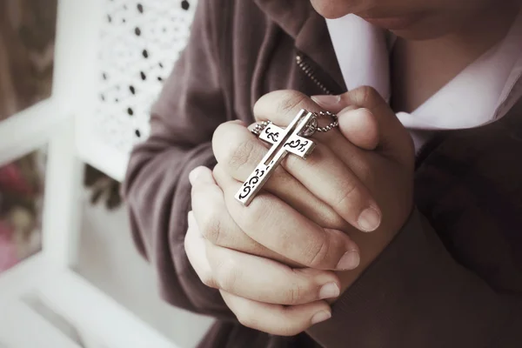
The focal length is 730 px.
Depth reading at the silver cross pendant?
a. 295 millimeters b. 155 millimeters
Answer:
a
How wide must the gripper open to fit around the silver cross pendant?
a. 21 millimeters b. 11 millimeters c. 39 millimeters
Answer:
a
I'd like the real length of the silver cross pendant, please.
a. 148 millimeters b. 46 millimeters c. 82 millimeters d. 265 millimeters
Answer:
b
